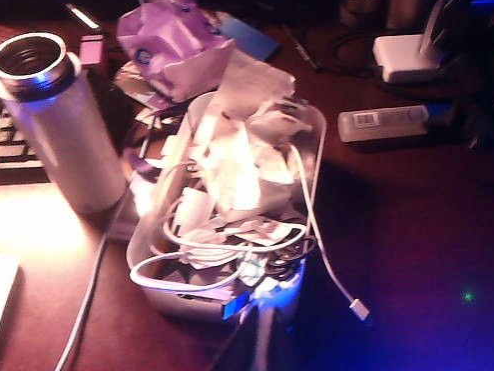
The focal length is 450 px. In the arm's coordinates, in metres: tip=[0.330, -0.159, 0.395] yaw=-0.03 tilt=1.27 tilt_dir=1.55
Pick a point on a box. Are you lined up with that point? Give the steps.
Box: at (152, 262)
Going straight down, the gripper lands: below the picture
Gap right in the picture ≈ -0.127 m
Gap up in the picture ≈ 0.153 m
Picture right, in the arm's axes = (cos(yaw), sin(yaw)) = (cos(-0.03), sin(-0.03)) = (1.000, -0.030)
Picture up, in the arm's axes = (-sin(yaw), cos(yaw)) = (0.030, 1.000)
Move = gap right × picture right + gap up × picture up = -0.127 × (1.000, -0.030) + 0.153 × (0.030, 1.000) = (-0.122, 0.157) m
Goal = tip + move = (0.330, -0.159) + (-0.122, 0.157) = (0.208, -0.002) m
Distance to move = √((-0.122)² + 0.157²) = 0.199 m
Lined up (within 0.02 m)? 0.199 ≥ 0.02, so no
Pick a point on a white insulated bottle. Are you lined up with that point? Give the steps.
White insulated bottle: at (56, 132)
Going straight down, the gripper lands: below the picture
Gap right in the picture ≈ -0.213 m
Gap up in the picture ≈ 0.233 m
Picture right, in the arm's axes = (cos(yaw), sin(yaw)) = (cos(-0.03), sin(-0.03)) = (1.000, -0.030)
Picture up, in the arm's axes = (-sin(yaw), cos(yaw)) = (0.030, 1.000)
Move = gap right × picture right + gap up × picture up = -0.213 × (1.000, -0.030) + 0.233 × (0.030, 1.000) = (-0.206, 0.239) m
Goal = tip + move = (0.330, -0.159) + (-0.206, 0.239) = (0.124, 0.080) m
Distance to move = √((-0.206)² + 0.239²) = 0.316 m
Lined up (within 0.02 m)? 0.316 ≥ 0.02, so no
